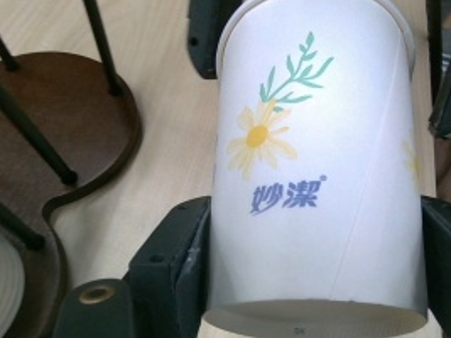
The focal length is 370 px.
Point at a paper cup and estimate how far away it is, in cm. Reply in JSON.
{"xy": [318, 279], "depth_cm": 6.7}
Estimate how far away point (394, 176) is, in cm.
7.6
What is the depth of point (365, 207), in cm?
7.2
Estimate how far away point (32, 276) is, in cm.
17.1
